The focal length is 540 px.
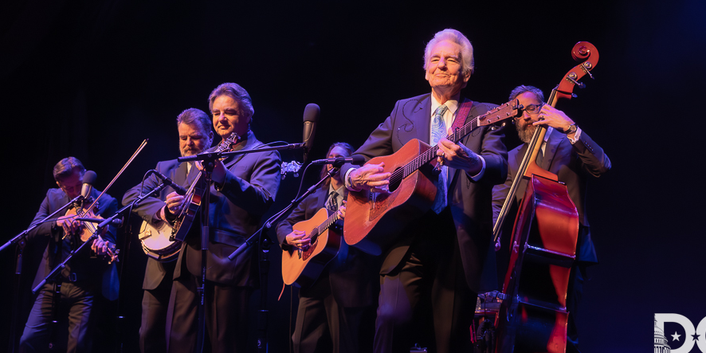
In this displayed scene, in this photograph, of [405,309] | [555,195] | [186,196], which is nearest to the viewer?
[405,309]

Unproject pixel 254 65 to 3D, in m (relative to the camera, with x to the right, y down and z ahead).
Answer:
(-1.09, -1.22, 5.92)

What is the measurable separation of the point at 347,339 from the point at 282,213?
3.26 ft

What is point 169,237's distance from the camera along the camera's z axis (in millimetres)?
3671

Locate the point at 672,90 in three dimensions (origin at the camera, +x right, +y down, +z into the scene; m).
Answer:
(2.76, -0.74, 4.75)

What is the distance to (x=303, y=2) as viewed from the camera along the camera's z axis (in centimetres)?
587

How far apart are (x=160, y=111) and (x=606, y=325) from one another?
494 cm

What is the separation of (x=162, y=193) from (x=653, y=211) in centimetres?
407

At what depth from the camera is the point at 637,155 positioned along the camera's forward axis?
4734 millimetres

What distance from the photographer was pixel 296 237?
404 cm

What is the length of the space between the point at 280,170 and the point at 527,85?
8.11ft

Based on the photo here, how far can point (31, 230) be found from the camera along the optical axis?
4.92 m

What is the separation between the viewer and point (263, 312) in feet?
10.7

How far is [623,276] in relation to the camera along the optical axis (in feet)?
15.2

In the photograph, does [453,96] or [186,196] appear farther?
[186,196]

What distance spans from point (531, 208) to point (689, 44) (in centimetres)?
317

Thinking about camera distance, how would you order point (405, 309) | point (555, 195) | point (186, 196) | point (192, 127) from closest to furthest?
point (405, 309) → point (555, 195) → point (186, 196) → point (192, 127)

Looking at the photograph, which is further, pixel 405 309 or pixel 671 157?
pixel 671 157

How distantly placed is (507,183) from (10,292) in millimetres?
5420

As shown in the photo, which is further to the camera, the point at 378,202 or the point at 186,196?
the point at 186,196

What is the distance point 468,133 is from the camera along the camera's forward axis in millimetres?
2375

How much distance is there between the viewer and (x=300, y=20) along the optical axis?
19.2 ft

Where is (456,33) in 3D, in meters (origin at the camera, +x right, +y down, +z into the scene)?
(0.51, -0.71, 2.67)
